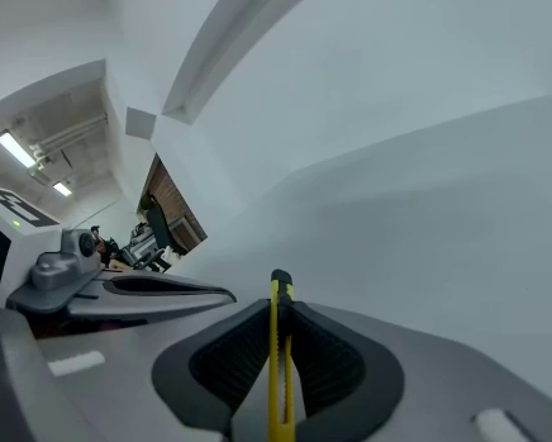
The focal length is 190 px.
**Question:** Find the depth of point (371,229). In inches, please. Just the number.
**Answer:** 8.6

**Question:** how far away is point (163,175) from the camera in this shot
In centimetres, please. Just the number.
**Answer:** 217.0

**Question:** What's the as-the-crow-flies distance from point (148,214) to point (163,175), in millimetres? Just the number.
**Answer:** 610

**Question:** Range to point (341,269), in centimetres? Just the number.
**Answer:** 19.2

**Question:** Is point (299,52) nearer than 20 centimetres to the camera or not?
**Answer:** no

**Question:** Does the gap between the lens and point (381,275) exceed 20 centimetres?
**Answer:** no

